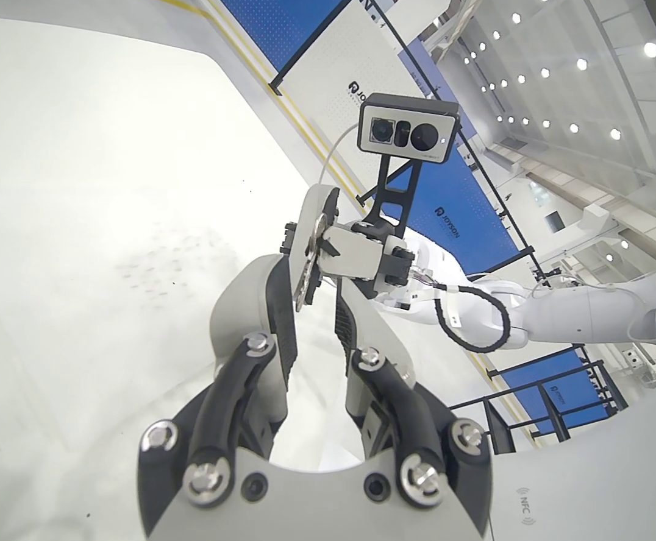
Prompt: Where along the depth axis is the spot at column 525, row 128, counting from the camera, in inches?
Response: roughly 241.9 inches

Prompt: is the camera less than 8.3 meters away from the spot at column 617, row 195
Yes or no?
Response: yes

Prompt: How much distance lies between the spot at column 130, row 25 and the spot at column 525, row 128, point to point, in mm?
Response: roughly 7170 millimeters

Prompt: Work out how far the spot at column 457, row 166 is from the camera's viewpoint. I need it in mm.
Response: roughly 2639 millimeters

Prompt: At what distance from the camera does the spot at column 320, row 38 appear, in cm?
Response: roughly 247.1 centimeters

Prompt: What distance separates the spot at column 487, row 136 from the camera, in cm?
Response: roughly 635.5 centimeters

